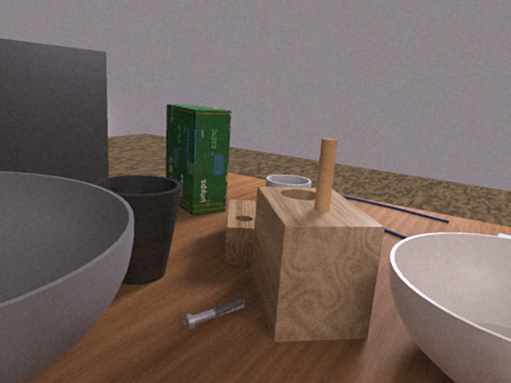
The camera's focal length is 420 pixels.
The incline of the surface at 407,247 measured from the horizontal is 87°.
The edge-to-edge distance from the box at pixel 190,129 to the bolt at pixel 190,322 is 19.9cm.
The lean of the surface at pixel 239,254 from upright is 0°.
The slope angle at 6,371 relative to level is 69°.
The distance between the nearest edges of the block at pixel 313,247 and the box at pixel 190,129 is 15.4cm.
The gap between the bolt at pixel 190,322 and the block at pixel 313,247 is 1.3cm.
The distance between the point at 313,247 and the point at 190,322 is 8.7cm.
